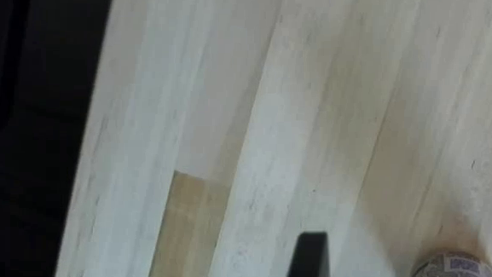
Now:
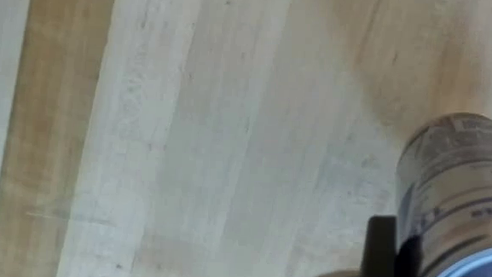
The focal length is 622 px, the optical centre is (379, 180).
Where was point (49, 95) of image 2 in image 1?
[178, 258]
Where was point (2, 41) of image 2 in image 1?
[147, 219]
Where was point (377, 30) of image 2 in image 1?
[426, 209]
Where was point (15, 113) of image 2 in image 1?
[153, 271]
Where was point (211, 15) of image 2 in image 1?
[301, 200]
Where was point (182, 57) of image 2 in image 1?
[278, 230]
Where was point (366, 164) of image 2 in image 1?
out of view
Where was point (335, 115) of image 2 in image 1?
[394, 271]
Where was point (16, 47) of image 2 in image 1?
[157, 223]
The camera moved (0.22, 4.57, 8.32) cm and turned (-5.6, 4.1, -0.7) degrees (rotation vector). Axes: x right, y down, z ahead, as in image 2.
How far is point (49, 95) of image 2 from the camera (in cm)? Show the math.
Same point in image 1: (178, 258)
Lens distortion: small
Without the rotation = (178, 258) rotated by (5.6, -4.1, 0.7) degrees = (129, 195)
Shift in y = 195 − 95 = 100 px
Pixels from centre = 195 − 180 = 15 px
Depth = (focal length × move down − pixels from centre × move ahead) / shift = (622 × 4.57 − 15 × 8.32) / 100 = (2842.54 − 124.8) / 100 = 2717.74 / 100 = 27.2 cm
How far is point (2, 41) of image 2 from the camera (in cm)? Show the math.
Same point in image 1: (147, 219)
Lens distortion: small
Without the rotation = (147, 219) rotated by (5.6, -4.1, 0.7) degrees = (95, 155)
Shift in y = 155 − 41 = 114 px
Pixels from centre = 155 − 180 = -25 px
Depth = (focal length × move down − pixels from centre × move ahead) / shift = (622 × 4.57 − (-25) × 8.32) / 114 = (2842.54 − (-208)) / 114 = 3050.54 / 114 = 26.8 cm
